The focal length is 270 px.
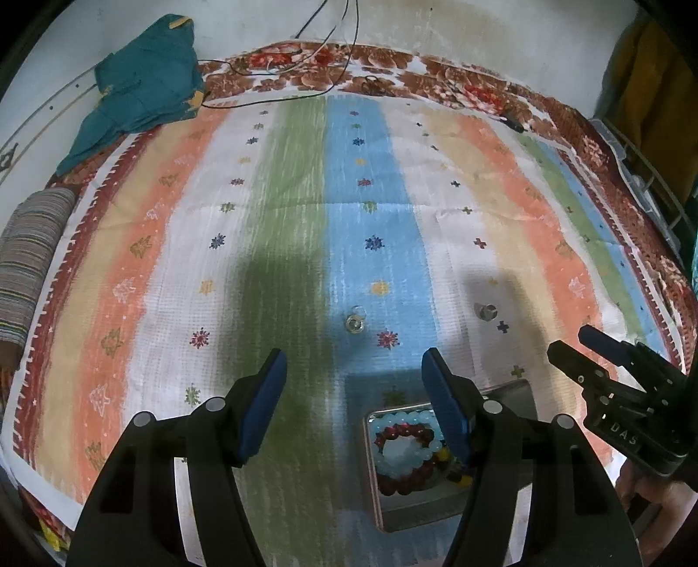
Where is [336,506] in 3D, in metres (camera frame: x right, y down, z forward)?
(-0.014, 0.182, 0.168)

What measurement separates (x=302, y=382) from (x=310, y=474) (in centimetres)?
8.4

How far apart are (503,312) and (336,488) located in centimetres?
25.9

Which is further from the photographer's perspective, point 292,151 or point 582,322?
point 292,151

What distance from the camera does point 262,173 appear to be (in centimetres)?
35.7

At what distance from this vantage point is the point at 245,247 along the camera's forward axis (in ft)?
0.945

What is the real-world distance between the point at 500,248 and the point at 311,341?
10.83 inches

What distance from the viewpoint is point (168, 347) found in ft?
0.717

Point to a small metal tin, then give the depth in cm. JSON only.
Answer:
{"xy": [371, 471], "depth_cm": 14.5}

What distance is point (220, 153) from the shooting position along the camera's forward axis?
0.377 metres

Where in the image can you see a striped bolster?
(31,257)

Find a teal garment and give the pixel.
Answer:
(144, 92)

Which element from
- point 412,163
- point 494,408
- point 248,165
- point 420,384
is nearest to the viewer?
point 494,408

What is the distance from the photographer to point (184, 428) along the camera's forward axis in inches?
2.50

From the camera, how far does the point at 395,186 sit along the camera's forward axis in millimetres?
368

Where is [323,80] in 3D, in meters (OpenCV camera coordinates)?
(-0.082, -0.560, 0.561)

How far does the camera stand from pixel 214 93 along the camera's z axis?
515 millimetres

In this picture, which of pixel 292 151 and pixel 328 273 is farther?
pixel 292 151

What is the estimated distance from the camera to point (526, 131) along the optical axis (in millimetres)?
598

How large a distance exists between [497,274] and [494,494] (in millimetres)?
311
